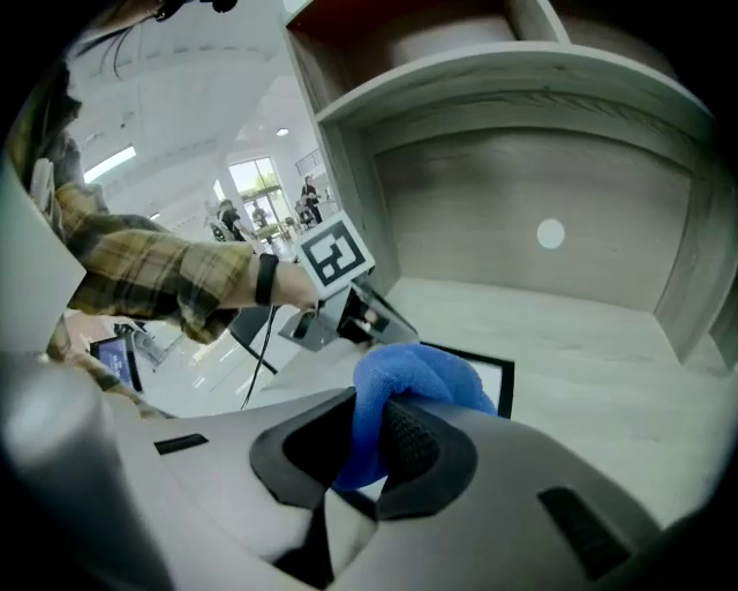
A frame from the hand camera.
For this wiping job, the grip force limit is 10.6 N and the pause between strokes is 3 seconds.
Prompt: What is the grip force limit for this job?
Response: The grip force limit is 10.6 N.

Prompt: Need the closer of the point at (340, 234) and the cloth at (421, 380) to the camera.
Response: the cloth at (421, 380)

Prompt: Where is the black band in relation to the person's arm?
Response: On the person's wrist

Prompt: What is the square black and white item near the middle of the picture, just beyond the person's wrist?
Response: It is a printed square marker with a black and white pattern.

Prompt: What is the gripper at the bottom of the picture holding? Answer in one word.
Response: Cloth

